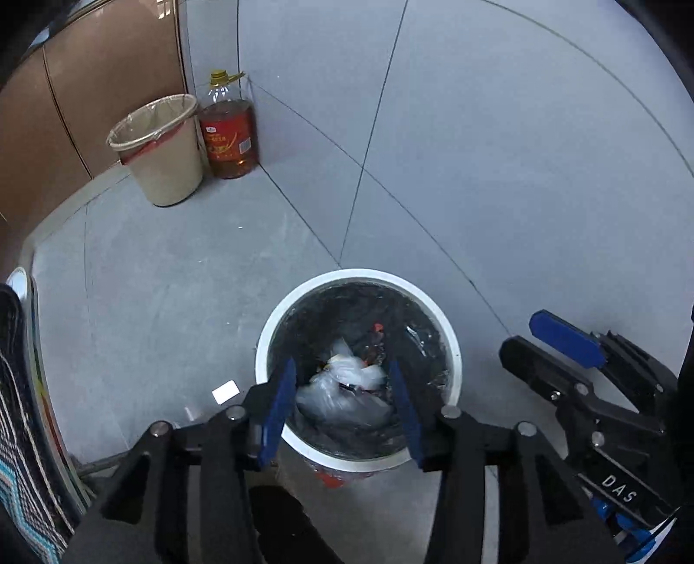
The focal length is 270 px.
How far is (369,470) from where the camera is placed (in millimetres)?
240

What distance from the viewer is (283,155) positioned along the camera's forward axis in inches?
23.93

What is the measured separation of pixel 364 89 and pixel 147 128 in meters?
0.70

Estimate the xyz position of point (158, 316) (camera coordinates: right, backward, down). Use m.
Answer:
(-0.448, -0.532, 0.057)

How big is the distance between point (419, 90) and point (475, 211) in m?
0.15

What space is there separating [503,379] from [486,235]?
0.23 meters

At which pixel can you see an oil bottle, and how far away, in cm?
(229, 129), 58.7 cm

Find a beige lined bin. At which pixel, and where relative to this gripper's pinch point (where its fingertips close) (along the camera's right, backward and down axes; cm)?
(158, 151), offset (-45.9, -34.4, -38.6)

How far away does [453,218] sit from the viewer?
295 mm

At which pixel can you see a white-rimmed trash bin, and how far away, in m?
[451,342], 0.322 m

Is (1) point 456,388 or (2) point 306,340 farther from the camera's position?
(2) point 306,340

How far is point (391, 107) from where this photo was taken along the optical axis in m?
0.27

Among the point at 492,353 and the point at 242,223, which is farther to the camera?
the point at 242,223

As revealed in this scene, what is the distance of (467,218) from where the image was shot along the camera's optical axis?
277 mm

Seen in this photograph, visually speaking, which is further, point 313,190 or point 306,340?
point 313,190

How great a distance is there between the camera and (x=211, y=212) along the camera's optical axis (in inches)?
26.74

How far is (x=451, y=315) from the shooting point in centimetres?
39.2

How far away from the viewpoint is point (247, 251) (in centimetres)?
64.4

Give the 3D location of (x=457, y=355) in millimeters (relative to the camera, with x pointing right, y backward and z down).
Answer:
(146, -314, 81)

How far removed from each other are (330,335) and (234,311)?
261 millimetres
